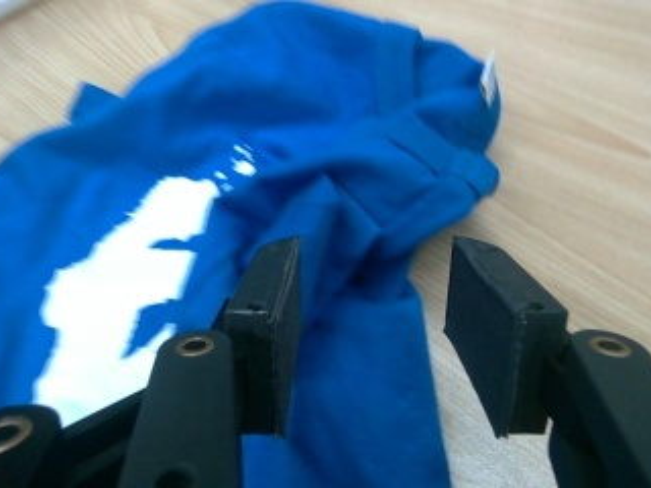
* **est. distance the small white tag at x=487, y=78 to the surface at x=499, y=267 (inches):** 4
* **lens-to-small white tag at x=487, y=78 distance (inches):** 7
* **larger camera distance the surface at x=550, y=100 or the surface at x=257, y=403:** surface at x=550, y=100
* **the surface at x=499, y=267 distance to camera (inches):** 3
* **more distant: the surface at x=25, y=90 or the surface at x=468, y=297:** surface at x=25, y=90
